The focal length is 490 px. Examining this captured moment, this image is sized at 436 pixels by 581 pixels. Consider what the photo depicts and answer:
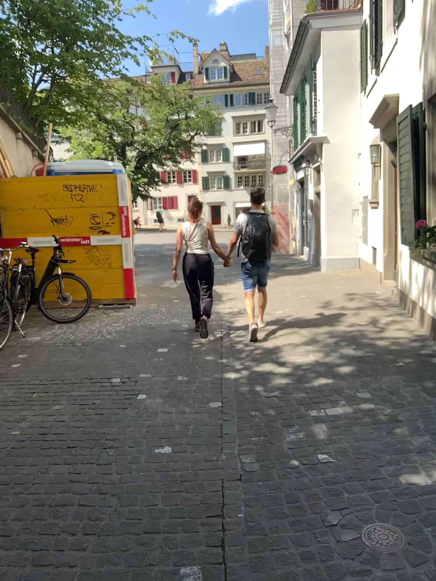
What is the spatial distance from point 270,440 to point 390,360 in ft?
5.81

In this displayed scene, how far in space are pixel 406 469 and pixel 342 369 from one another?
1.70 metres

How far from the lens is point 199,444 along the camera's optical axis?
3111 mm

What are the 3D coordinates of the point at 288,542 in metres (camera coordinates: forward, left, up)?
(2.15, -0.31, -1.12)

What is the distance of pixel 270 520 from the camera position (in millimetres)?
2314

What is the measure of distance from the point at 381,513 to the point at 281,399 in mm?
1528

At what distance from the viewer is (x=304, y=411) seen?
3.52 m

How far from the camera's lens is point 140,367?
4.69 metres

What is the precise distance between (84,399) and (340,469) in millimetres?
2126

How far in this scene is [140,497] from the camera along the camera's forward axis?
8.35ft

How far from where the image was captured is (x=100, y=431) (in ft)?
10.9

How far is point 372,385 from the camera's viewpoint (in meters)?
3.83

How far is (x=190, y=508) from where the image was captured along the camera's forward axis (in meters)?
2.44

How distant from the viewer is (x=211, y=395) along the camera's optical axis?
3.97 m

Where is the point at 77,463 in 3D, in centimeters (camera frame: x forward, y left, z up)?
(290, 84, -104)

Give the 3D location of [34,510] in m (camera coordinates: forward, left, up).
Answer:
(2.44, 0.93, -1.11)
